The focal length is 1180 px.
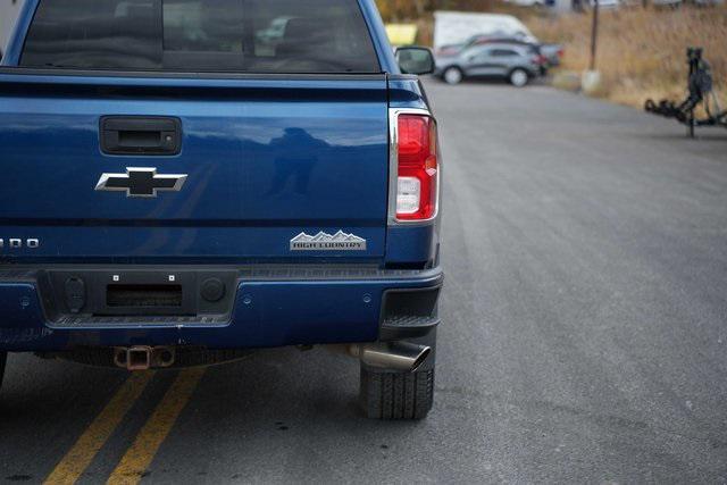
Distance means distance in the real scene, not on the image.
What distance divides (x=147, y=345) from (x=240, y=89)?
41.8 inches

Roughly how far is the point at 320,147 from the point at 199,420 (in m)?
1.67

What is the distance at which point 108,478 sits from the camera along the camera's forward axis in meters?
4.69

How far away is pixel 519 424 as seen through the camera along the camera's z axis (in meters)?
5.49

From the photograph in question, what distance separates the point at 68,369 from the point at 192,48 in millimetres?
2081

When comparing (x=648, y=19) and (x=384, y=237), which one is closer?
(x=384, y=237)

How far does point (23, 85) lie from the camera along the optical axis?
4367mm

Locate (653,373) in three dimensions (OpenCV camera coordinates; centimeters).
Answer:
(158, 71, 644)

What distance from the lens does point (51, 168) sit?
14.4 ft

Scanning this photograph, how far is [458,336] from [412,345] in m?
2.17

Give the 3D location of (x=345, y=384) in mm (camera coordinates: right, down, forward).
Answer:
(-90, 729, 6086)

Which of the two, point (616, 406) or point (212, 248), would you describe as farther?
point (616, 406)

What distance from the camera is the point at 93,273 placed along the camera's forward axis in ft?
14.8

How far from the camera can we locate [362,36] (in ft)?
17.4

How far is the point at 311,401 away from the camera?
580 cm

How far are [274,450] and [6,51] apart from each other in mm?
2089

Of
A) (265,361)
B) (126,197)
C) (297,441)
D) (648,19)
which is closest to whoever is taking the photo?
(126,197)

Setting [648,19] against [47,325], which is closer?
[47,325]

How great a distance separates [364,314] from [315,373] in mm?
1750

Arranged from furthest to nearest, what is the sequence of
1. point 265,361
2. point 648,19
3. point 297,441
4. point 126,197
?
1. point 648,19
2. point 265,361
3. point 297,441
4. point 126,197

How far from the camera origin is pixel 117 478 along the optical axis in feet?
15.4

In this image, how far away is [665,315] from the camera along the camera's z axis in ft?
25.6

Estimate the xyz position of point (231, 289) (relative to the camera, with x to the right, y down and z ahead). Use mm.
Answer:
(-510, 179, 4562)
